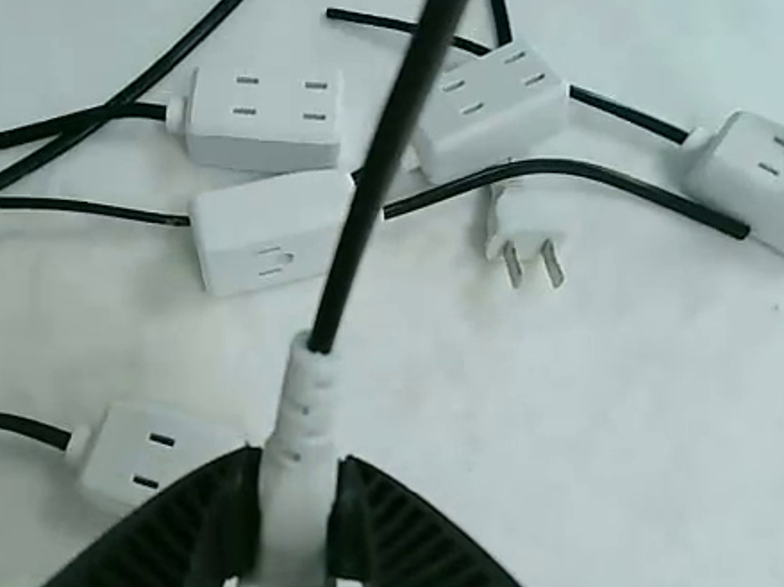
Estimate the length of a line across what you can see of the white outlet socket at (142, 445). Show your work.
Actual size ≈ 3.5 cm
Endpoints: (79, 482), (193, 416)
Apparent size = √((193 − 79)² + (482 − 416)²) = 132 px
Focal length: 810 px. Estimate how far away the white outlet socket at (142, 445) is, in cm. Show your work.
Depth = focal length × actual size / apparent size = 810 × 3.5 / 132 = 21.5 cm
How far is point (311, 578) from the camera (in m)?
0.124
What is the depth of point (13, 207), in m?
0.254
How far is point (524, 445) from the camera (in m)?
0.239
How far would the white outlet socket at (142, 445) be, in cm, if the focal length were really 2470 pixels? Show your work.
Depth = focal length × actual size / apparent size = 2470 × 3.5 / 132 = 65.5 cm
